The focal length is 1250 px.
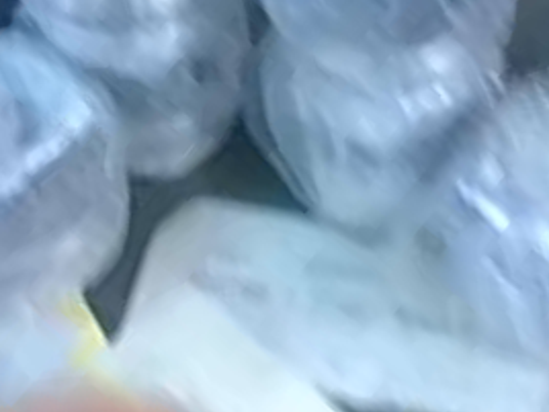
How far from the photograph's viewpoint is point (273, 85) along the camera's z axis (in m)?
0.670

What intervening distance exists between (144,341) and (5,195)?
115 millimetres

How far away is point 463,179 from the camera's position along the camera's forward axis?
611 mm

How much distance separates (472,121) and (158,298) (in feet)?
0.648

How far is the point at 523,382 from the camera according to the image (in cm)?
65.0

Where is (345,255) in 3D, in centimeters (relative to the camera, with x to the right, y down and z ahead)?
(4.0, 2.8, 71.4)

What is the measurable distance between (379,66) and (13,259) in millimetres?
218

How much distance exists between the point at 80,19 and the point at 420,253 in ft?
0.702

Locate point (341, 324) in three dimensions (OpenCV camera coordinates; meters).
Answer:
(0.036, 0.064, 0.686)

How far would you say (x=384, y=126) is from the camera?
0.611m

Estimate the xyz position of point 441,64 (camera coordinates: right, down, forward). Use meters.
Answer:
(0.080, -0.068, 0.596)

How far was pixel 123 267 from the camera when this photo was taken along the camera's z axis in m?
0.703

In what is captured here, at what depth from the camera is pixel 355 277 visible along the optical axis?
2.306 ft

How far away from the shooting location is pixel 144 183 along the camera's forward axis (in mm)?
732

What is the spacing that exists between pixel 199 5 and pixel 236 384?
199 millimetres

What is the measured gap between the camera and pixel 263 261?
2.327 feet

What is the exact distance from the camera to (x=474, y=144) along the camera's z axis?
2.033 ft
